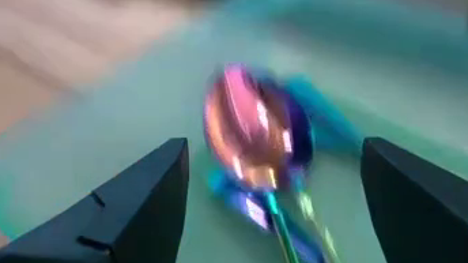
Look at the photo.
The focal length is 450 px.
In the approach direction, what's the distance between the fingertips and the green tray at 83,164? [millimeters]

Roughly 104 mm.

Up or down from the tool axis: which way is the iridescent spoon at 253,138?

Go down.

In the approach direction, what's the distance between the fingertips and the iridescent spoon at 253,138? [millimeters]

Roughly 90 mm.

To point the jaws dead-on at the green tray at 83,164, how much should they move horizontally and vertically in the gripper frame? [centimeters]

Move the gripper 9 cm left and 6 cm down.

